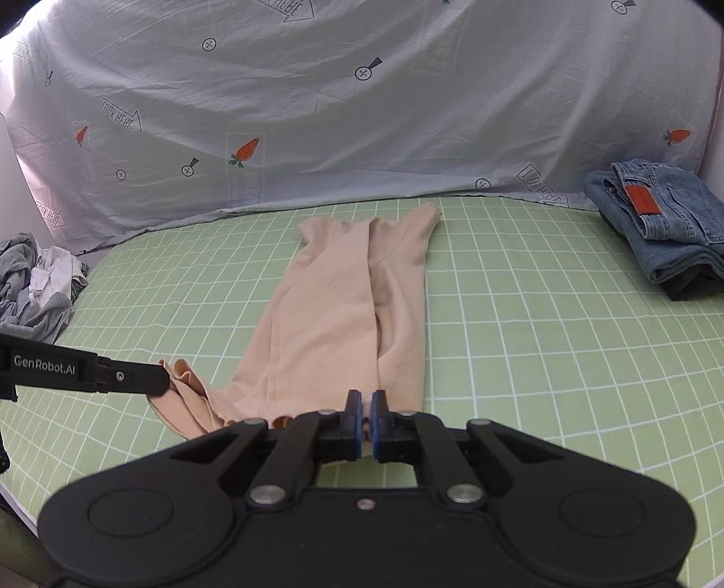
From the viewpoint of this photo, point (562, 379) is 28.6 cm away.
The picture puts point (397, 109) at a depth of 51.2 cm.
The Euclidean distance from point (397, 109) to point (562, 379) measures 49.7 cm.
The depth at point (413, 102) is 50.0 cm.
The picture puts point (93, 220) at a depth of 66.5 cm.
